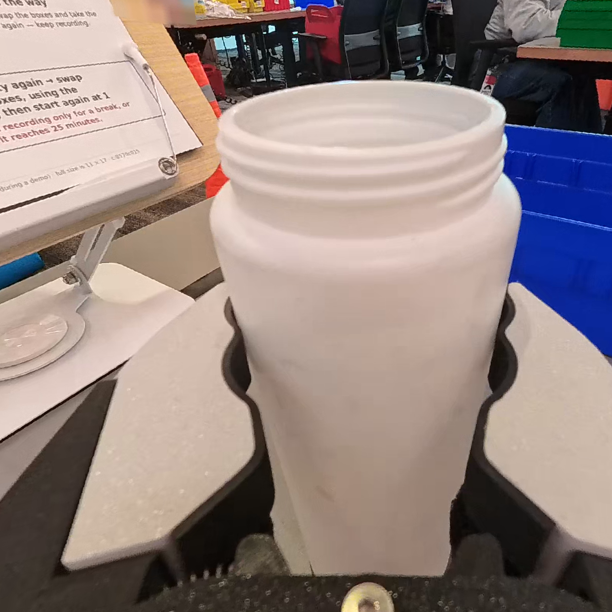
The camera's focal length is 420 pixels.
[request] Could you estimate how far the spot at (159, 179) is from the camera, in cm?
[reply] About 29.6 centimeters.
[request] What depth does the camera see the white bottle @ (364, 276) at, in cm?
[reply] Roughly 7.5 centimeters.
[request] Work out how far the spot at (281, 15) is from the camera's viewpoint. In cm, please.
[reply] Looks like 270.2 centimeters.
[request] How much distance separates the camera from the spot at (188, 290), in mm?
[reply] Approximately 427 millimeters.
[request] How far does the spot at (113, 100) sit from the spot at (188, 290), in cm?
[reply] That's roughly 17.1 centimeters.
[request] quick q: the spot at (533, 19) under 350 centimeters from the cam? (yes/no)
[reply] Yes.
